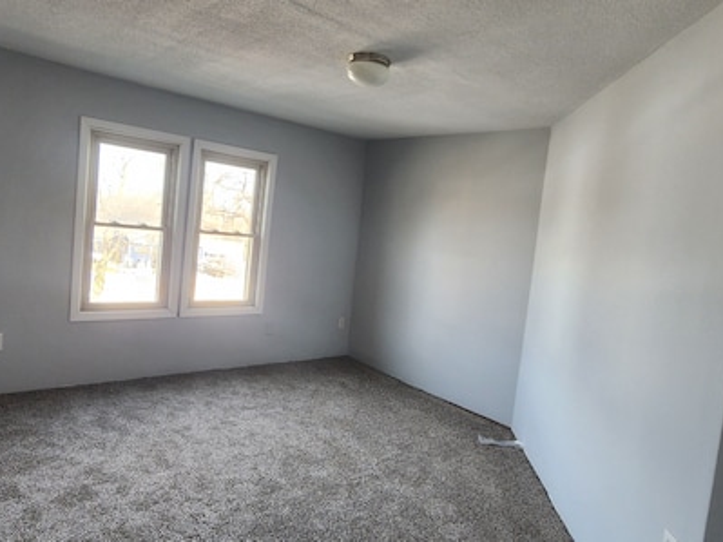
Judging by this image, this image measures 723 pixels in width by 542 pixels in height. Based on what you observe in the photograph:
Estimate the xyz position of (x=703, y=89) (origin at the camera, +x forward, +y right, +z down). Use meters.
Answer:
(1.74, 1.15, -0.61)

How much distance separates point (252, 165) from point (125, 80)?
45.0 inches

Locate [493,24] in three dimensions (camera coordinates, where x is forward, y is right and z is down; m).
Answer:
(2.03, 0.52, -0.97)

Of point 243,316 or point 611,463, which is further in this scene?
point 243,316

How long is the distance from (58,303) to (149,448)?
1.31 meters

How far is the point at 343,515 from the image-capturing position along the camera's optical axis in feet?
7.71

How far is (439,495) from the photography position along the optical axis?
8.55 ft

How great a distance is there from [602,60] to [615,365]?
133 centimetres

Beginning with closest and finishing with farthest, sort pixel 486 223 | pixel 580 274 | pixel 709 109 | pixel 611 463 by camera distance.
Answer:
pixel 709 109 → pixel 611 463 → pixel 580 274 → pixel 486 223

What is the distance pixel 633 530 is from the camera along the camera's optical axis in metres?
1.90

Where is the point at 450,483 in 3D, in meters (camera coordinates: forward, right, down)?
(2.74, 0.47, 1.13)

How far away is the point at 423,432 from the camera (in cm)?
340

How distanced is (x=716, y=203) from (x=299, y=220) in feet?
11.1

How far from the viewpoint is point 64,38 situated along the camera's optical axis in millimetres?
2717

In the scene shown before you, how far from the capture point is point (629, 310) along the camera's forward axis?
82.9 inches

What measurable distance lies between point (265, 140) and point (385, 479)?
9.18 ft

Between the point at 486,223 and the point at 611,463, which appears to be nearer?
the point at 611,463

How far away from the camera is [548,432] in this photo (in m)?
2.88

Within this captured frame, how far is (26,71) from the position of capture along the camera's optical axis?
310 cm

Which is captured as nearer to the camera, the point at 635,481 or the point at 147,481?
the point at 635,481

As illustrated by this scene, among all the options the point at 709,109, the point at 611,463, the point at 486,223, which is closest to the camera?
the point at 709,109

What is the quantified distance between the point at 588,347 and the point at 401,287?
2173 millimetres

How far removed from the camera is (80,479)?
2406 millimetres
